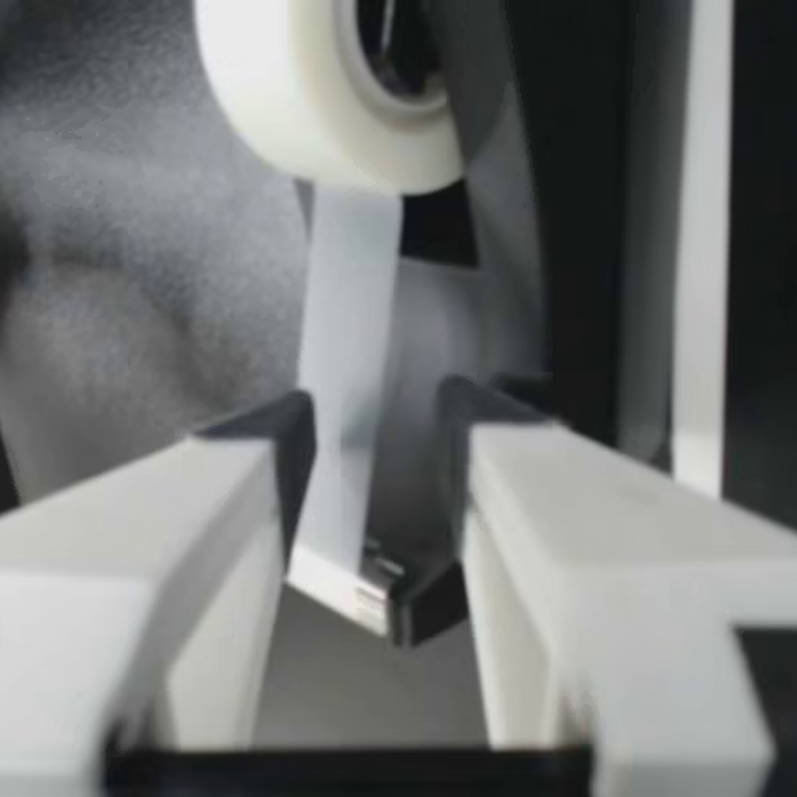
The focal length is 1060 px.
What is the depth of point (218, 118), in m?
0.251
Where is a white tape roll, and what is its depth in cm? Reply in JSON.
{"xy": [306, 82], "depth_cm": 13.9}
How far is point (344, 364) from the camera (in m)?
0.158
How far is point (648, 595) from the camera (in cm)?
6.3
